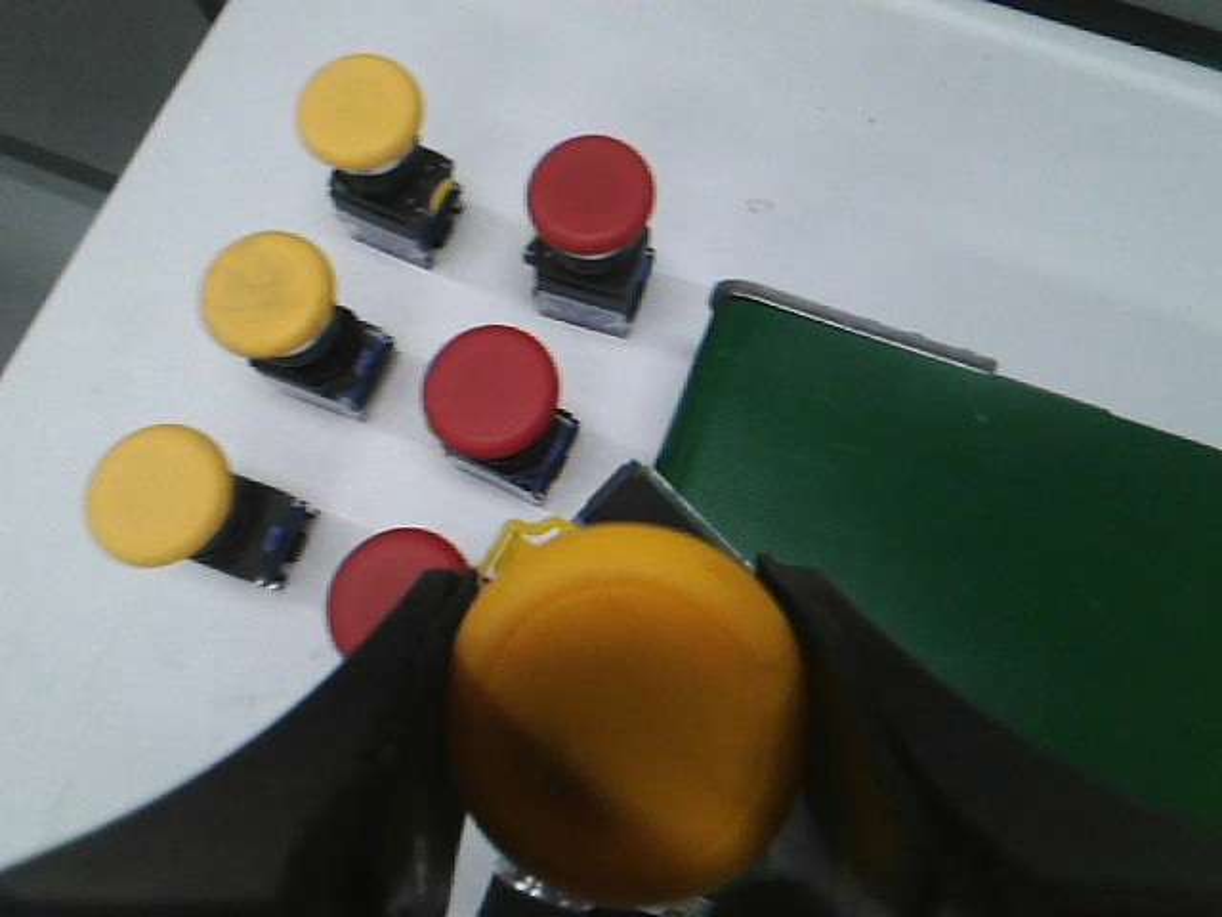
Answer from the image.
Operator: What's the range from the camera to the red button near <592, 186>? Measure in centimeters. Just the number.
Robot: 27.3
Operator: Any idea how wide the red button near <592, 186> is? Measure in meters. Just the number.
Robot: 0.037
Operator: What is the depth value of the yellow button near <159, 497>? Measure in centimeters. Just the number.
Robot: 25.6
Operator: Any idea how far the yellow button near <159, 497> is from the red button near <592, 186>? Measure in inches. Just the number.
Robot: 5.8
